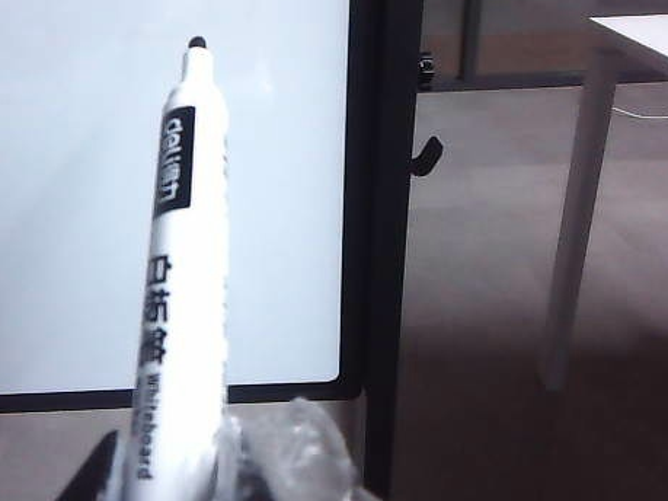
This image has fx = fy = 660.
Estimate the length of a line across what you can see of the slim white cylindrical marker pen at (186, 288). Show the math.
True size ~ 1.4 cm
Edge pixels: (145, 284), (225, 292)
Size in the image = sqrt((225 - 145)**2 + (292 - 284)**2) = 80 px
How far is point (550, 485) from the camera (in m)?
1.167
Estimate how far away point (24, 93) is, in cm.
38.4
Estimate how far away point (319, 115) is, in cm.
39.5
